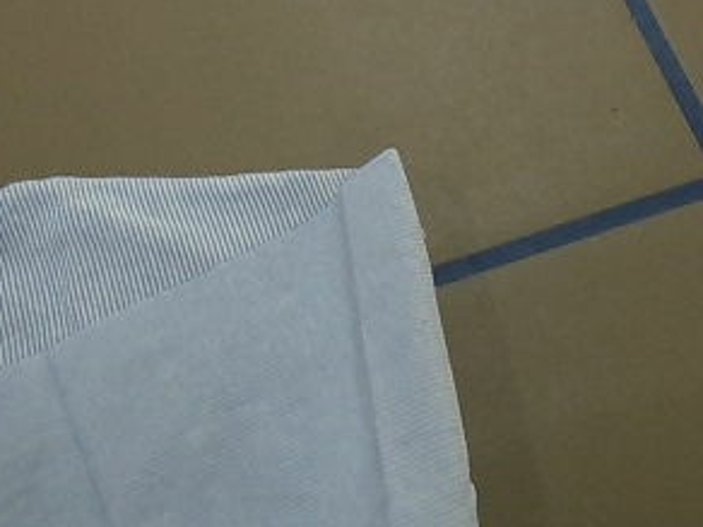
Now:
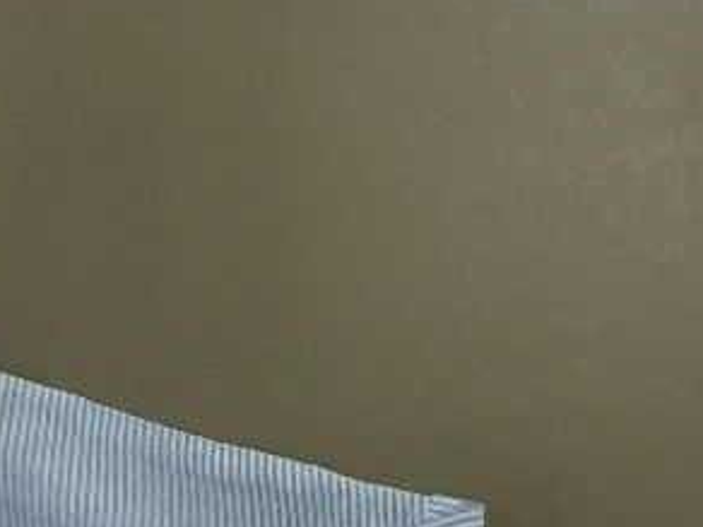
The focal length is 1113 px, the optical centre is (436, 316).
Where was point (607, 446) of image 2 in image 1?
[465, 122]
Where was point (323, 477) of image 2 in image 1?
[296, 175]
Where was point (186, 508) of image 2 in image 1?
[215, 216]
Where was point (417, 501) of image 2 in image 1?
[357, 170]
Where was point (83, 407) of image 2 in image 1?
[130, 180]
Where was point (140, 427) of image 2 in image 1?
[171, 181]
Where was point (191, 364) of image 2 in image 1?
[192, 142]
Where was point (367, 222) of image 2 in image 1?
[281, 37]
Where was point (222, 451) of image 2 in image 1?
[228, 180]
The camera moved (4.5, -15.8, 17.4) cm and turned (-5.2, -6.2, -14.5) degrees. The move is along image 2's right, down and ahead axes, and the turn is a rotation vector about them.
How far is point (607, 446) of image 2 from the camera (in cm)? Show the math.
Same point in image 1: (465, 122)
Lens distortion: small
Without the rotation = (465, 122) rotated by (5.2, 6.2, 14.5) degrees = (649, 44)
Disparity in y = 44 - 446 = -402 px
Pixels from centre = 44 - 316 = -272 px
Depth = (focal length * move down - pixels from centre * move ahead) / disparity = (1113 * (-15.8) - (-272) * 17.4) / (-402) = (-17585.4 - (-4732.8)) / (-402) = -12852.6 / (-402) = 32.0 cm
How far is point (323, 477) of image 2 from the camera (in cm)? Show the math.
Same point in image 1: (296, 175)
Lens distortion: small
Without the rotation = (296, 175) rotated by (5.2, 6.2, 14.5) degrees = (468, 57)
Disparity in y = 57 - 477 = -420 px
Pixels from centre = 57 - 316 = -259 px
Depth = (focal length * move down - pixels from centre * move ahead) / disparity = (1113 * (-15.8) - (-259) * 17.4) / (-420) = (-17585.4 - (-4506.6)) / (-420) = -13078.8 / (-420) = 31.1 cm
